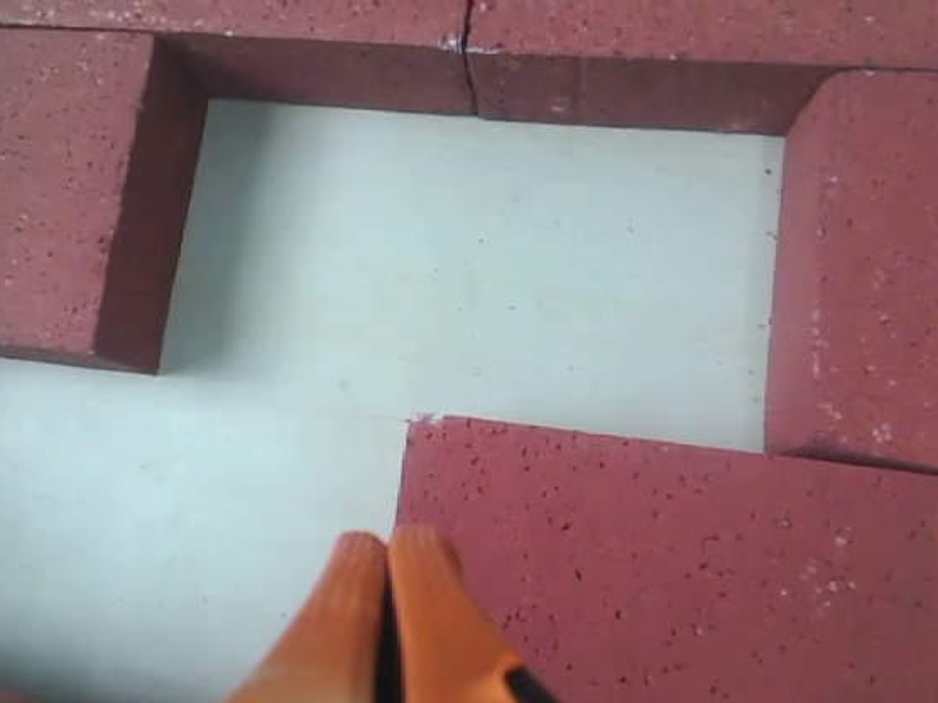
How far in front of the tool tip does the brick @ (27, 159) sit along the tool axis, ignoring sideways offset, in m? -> 0.211 metres
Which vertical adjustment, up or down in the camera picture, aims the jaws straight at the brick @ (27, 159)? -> Up
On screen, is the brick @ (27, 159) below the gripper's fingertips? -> No
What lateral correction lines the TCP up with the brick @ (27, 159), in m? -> 0.130 metres left
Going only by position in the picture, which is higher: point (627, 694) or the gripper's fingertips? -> The gripper's fingertips
